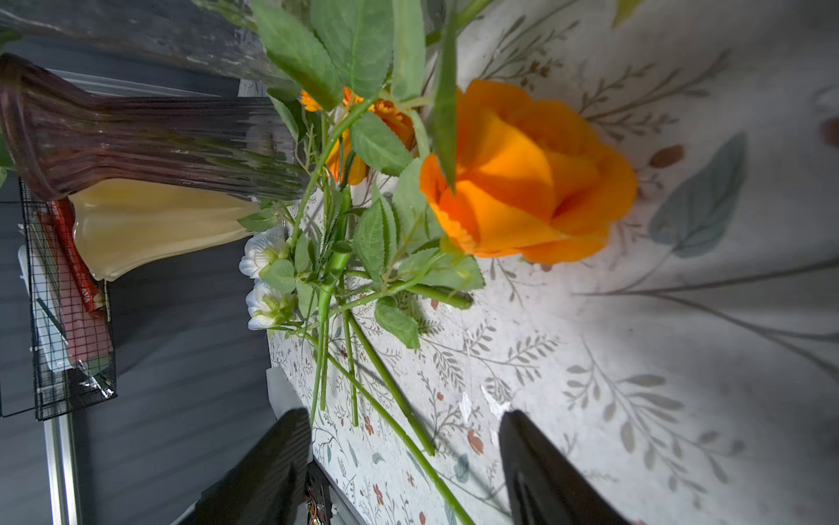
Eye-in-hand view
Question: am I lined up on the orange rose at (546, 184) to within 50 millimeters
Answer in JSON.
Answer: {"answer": false}

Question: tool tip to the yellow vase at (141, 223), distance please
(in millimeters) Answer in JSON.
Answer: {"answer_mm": 437}

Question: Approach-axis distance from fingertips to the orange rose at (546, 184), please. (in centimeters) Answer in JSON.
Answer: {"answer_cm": 1.9}

